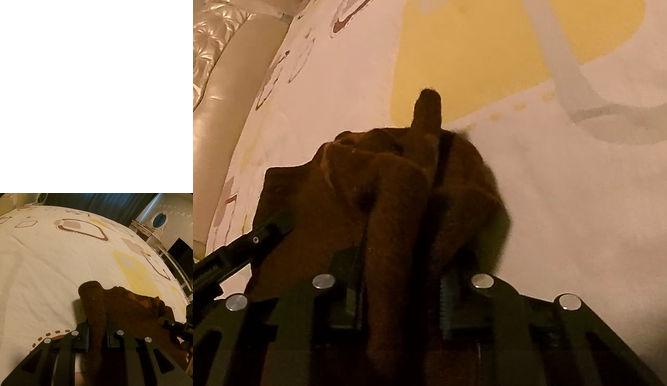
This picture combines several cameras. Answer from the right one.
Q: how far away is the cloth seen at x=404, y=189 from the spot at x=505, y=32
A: Around 9.4cm, point to point.
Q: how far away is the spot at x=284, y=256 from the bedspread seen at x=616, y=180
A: Around 20.4cm, point to point.
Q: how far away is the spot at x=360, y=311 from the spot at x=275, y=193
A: Around 18.6cm, point to point.
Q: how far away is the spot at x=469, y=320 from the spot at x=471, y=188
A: Around 4.8cm, point to point.
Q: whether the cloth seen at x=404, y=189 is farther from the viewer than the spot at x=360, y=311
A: Yes
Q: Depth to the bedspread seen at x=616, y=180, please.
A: About 7.5cm.
